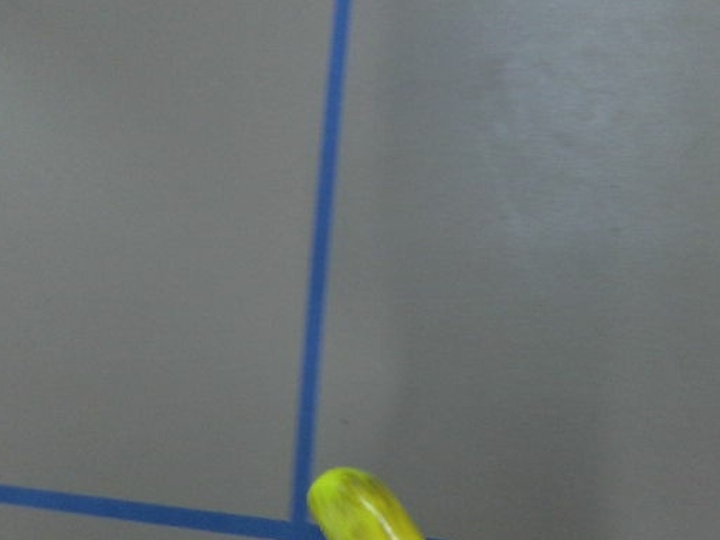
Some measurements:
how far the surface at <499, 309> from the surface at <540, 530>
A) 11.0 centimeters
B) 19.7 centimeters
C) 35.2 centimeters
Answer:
A)
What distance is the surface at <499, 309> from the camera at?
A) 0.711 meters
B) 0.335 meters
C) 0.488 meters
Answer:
B)
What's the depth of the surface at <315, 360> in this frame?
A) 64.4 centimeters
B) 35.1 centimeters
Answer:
B)
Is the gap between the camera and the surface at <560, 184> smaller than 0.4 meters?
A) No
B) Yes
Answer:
B)
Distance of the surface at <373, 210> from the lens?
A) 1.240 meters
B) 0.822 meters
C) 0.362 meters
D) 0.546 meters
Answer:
C)
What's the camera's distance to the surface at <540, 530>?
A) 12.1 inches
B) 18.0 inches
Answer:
A)
